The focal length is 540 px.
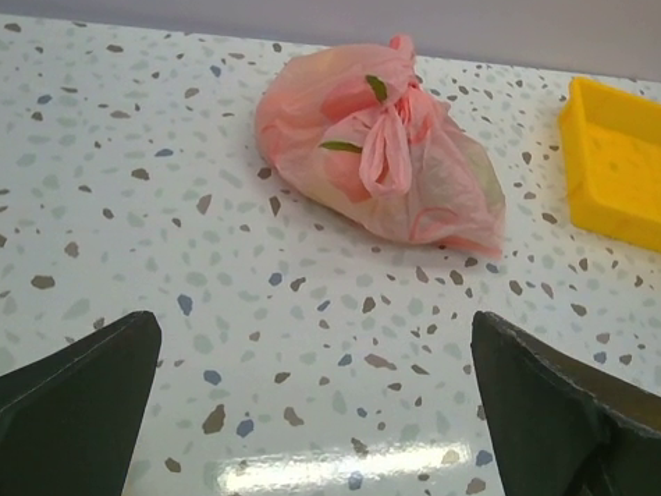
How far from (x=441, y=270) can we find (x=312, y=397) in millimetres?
204

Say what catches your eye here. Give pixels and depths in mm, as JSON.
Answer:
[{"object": "pink bag", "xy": [376, 151], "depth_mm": 501}]

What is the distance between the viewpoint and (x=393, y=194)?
1.522 ft

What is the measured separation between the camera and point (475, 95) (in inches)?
30.57

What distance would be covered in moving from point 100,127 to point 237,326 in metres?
0.274

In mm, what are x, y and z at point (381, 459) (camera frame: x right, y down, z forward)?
(44, 177, 460)

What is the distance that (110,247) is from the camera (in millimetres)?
510

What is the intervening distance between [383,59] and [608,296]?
0.374 meters

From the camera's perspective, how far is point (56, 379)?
9.6 cm

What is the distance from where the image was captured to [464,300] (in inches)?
22.49

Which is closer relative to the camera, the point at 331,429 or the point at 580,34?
the point at 331,429

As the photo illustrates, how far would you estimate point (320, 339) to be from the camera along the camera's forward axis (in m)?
0.508

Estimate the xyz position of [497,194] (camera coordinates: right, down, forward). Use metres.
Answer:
(0.177, -0.057, 0.570)

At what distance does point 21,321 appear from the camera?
454mm

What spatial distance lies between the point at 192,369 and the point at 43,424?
38.7cm

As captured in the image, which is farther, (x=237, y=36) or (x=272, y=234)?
(x=237, y=36)

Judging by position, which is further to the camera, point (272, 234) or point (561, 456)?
point (272, 234)

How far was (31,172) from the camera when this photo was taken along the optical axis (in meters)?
0.535
